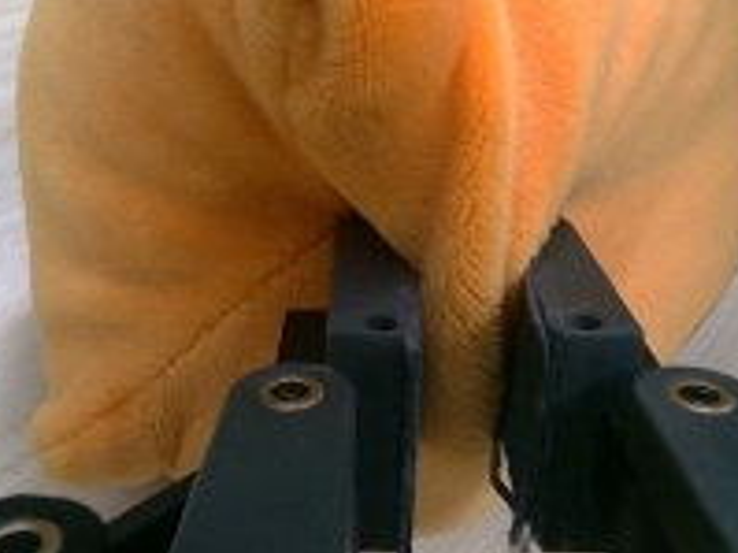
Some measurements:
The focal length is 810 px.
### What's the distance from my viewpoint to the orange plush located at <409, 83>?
about 7.8 cm

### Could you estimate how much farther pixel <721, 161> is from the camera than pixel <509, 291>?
about 3.1 cm

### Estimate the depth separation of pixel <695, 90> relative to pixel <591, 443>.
about 2.6 cm

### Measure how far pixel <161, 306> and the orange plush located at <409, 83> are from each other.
about 4.6 cm

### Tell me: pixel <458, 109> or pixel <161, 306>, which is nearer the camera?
pixel <458, 109>

